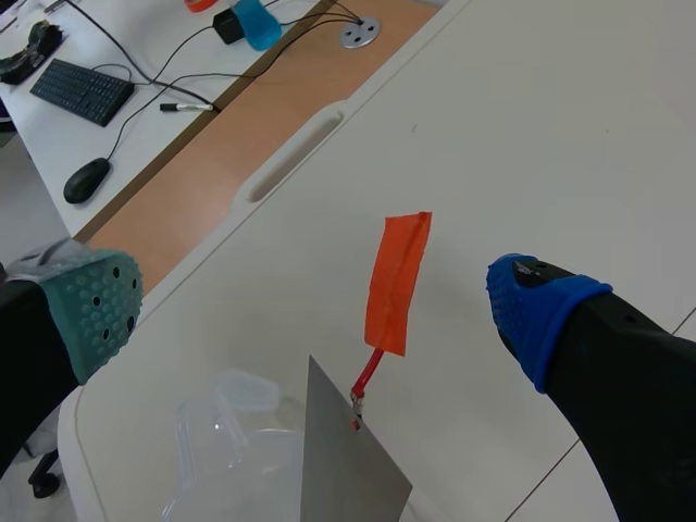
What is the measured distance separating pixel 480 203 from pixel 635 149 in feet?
0.303

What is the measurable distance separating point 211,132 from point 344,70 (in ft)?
0.867

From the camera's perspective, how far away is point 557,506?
186 millimetres

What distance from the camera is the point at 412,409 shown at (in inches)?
8.87

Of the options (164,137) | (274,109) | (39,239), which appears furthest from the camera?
(39,239)

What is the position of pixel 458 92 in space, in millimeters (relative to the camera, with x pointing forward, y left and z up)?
(309, -76, 121)

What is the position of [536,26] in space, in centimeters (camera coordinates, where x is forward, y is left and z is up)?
(30.9, -13.5, 17.1)

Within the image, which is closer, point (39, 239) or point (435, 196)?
point (435, 196)

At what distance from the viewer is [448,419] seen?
0.711ft

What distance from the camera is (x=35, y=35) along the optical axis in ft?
3.994

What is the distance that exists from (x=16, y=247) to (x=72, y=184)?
1852 millimetres

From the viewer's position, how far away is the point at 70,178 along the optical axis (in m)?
0.806

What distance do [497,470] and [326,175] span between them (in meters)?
0.220

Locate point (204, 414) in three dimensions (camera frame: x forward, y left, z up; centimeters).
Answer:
(26.6, 9.4, -9.8)

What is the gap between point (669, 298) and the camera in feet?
0.674

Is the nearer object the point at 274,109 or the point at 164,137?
the point at 274,109

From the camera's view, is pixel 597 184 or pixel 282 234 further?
pixel 282 234

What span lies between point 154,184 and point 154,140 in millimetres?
105

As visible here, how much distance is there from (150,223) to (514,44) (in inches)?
24.61

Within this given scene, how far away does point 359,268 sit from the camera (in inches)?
10.79

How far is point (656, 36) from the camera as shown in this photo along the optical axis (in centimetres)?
27.0

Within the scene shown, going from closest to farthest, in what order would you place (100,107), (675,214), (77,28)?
(675,214) < (100,107) < (77,28)

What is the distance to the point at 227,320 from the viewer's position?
0.292 m
